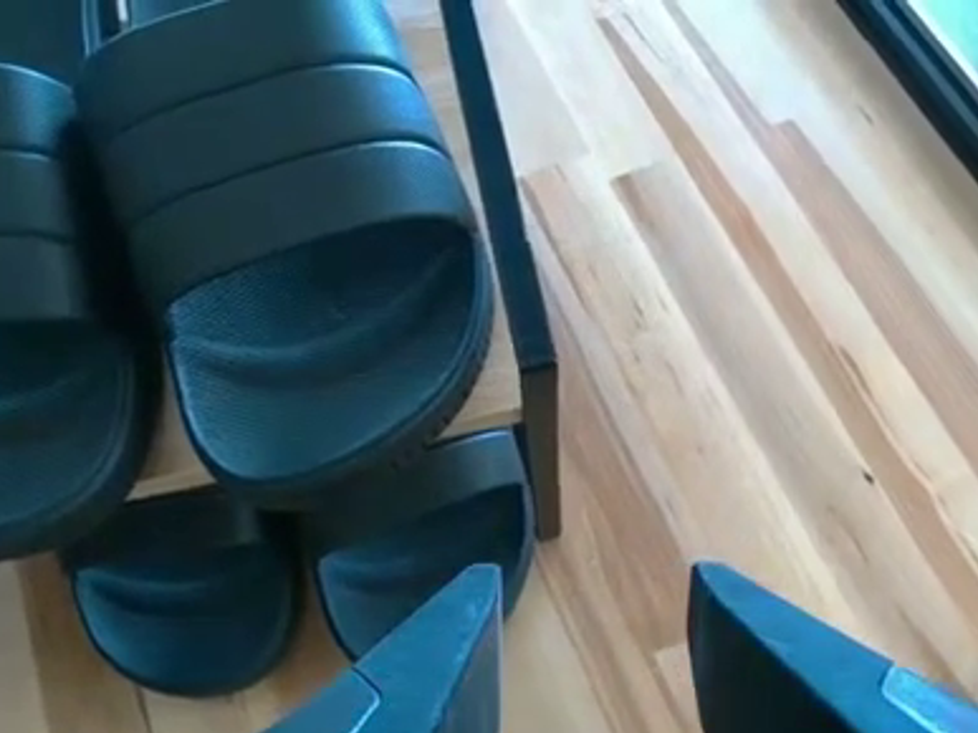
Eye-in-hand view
Relative to the gripper, where exactly is the strap near 324,109: left/right, above/below, ahead/behind?
1: left by 6.6 centimeters, up by 6.6 centimeters, forward by 14.2 centimeters 2: right by 6.6 centimeters, down by 6.6 centimeters, forward by 14.2 centimeters 3: right by 6.6 centimeters, up by 6.6 centimeters, forward by 14.2 centimeters 4: left by 6.6 centimeters, down by 6.6 centimeters, forward by 14.2 centimeters
1: left by 6.6 centimeters, up by 6.6 centimeters, forward by 14.2 centimeters
Report the distance the strapped slide near 279,173 lies ahead of the fingertips along the gripper's heading.
1: 43.5 centimeters 2: 13.1 centimeters 3: 23.9 centimeters
2: 13.1 centimeters
Should the jaws be shifted right to match up with the strapped slide near 279,173?
1: Yes 2: No
2: No
